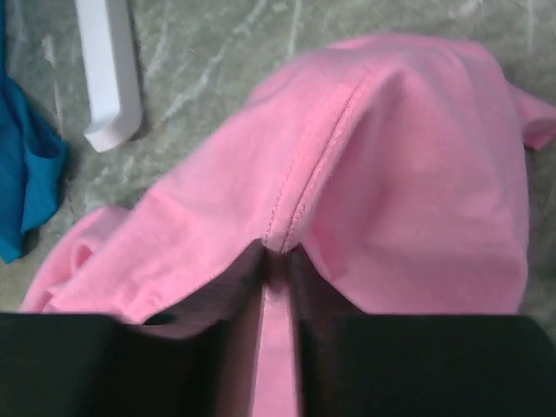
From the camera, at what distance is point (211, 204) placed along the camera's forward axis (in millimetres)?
181

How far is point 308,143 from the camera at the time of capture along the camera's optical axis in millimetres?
122

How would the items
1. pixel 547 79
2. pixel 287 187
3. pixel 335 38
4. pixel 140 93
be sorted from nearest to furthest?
pixel 287 187 → pixel 547 79 → pixel 335 38 → pixel 140 93

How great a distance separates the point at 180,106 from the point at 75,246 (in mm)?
114

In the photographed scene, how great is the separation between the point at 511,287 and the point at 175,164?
210 mm

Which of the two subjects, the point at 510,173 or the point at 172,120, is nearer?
the point at 510,173

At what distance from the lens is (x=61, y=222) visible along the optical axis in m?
0.318

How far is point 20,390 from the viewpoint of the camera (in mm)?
31

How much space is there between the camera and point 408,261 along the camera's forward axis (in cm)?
15.7

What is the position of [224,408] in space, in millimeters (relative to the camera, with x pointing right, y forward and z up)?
(-10, 70, -36)

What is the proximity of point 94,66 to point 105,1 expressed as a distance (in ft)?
0.143

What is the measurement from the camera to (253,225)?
16.5cm

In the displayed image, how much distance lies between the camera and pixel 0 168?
31.8 centimetres

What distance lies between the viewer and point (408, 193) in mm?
148

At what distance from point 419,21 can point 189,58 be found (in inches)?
5.77

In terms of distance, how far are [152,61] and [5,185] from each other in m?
0.164

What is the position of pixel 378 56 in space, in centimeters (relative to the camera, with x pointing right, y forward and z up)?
(3.3, 12.6, 5.0)

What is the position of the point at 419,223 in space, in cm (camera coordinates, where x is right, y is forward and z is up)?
(5.6, 15.1, -0.6)

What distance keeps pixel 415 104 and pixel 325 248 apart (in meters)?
0.063

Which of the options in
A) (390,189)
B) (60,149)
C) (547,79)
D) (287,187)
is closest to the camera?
(287,187)

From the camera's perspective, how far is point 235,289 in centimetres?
9.6

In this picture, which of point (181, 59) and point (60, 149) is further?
point (60, 149)

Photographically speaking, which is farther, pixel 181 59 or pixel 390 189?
pixel 181 59
